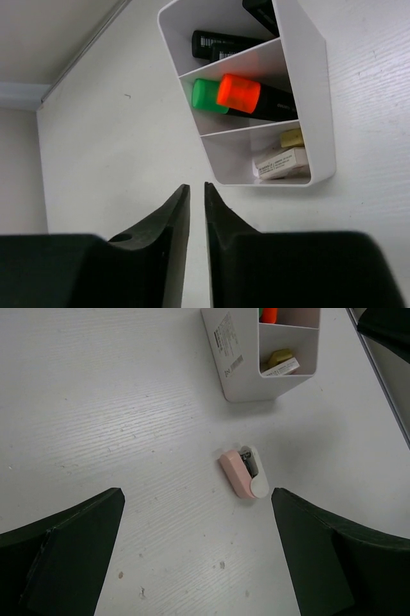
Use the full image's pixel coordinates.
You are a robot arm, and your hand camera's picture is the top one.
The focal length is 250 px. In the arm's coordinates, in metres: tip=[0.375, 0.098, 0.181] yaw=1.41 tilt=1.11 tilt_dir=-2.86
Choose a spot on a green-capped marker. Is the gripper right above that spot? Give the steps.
Green-capped marker: pixel (207, 96)
Going straight down, the gripper lands at: (267, 183)
Offset right in the image ≈ -0.037 m
Offset up in the image ≈ 0.074 m
Image right, in the arm's axes = (cos(yaw), sin(yaw)) = (cos(1.41), sin(1.41)) = (0.160, 0.987)
Image up, in the arm's axes = (-sin(yaw), cos(yaw)) = (-0.987, 0.160)
Move = offset right × image right + offset up × image up = -0.037 × (0.160, 0.987) + 0.074 × (-0.987, 0.160) = (-0.079, -0.025) m
New position = tip + move = (0.375, 0.098) + (-0.079, -0.025) = (0.296, 0.073) m
Length of the move = √((-0.079)² + (-0.025)²) = 0.083 m
Lined up (within 0.02 m)? 0.083 ≥ 0.02, so no
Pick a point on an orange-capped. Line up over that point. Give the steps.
Orange-capped: pixel (238, 93)
Going straight down, the gripper lands at: (267, 183)
Offset right in the image ≈ -0.014 m
Offset up in the image ≈ 0.075 m
Image right, in the arm's axes = (cos(yaw), sin(yaw)) = (cos(1.41), sin(1.41)) = (0.160, 0.987)
Image up, in the arm's axes = (-sin(yaw), cos(yaw)) = (-0.987, 0.160)
Move = offset right × image right + offset up × image up = -0.014 × (0.160, 0.987) + 0.075 × (-0.987, 0.160) = (-0.076, -0.002) m
New position = tip + move = (0.375, 0.098) + (-0.076, -0.002) = (0.299, 0.096) m
Length of the move = √((-0.076)² + (-0.002)²) = 0.076 m
Lined up to begin with (within 0.02 m)? 0.076 ≥ 0.02, so no
